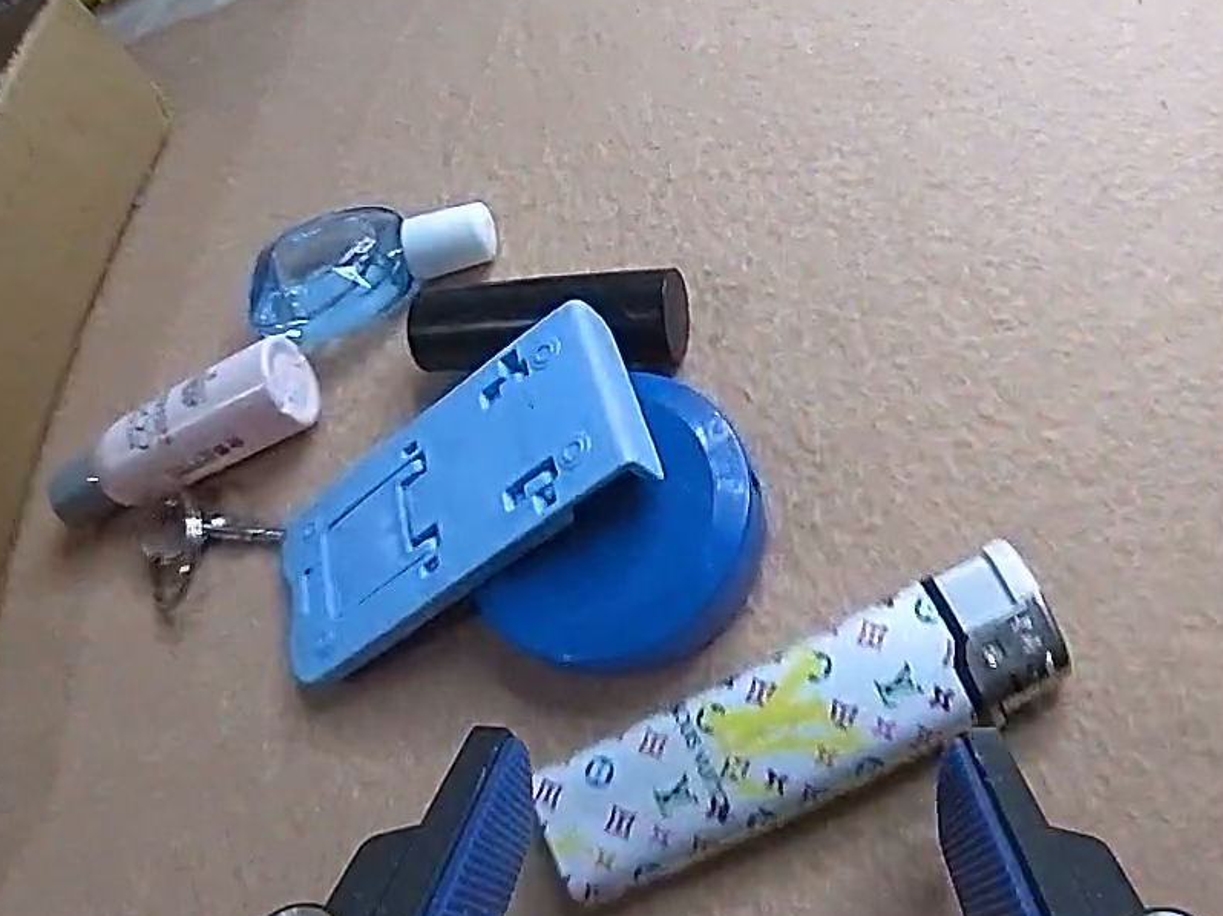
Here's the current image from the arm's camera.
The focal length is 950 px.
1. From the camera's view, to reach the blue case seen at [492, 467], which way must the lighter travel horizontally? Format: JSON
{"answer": "left"}
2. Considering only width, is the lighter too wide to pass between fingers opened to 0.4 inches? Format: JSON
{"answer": true}
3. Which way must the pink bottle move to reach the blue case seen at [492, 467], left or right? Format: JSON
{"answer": "right"}
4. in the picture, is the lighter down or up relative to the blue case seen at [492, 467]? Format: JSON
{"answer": "down"}
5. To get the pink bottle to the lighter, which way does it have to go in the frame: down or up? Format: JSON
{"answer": "down"}
